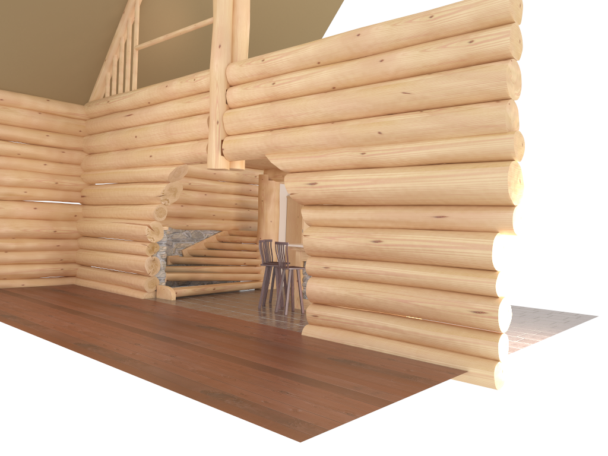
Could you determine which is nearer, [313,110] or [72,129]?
[313,110]

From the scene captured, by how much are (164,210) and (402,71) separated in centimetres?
605

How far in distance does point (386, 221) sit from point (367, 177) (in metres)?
0.64

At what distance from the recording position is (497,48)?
6.17m

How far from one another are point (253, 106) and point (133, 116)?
3.84 metres

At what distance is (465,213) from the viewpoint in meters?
6.38

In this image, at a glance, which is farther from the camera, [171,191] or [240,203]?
[240,203]

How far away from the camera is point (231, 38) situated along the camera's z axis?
9512 mm

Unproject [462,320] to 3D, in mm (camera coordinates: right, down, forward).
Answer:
(1898, 1110, 6291)

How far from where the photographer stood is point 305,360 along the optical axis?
6.36 meters

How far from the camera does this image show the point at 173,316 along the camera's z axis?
353 inches

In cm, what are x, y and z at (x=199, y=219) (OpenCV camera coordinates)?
(-268, -22, 1345)

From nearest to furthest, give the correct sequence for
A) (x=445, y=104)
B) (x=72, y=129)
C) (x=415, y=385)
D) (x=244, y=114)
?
(x=415, y=385) < (x=445, y=104) < (x=244, y=114) < (x=72, y=129)

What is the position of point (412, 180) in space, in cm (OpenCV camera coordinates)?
(139, -60, 671)

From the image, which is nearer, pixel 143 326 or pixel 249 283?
pixel 143 326

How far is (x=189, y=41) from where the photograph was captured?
1340 cm

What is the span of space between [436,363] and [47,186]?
32.9ft

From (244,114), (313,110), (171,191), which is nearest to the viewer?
(313,110)

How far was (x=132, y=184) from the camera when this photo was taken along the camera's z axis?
1157 cm

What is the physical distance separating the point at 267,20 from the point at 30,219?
7.92 metres

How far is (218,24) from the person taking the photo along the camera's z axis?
9.40 m

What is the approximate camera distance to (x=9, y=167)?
11747 mm

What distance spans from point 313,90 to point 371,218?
2303 mm
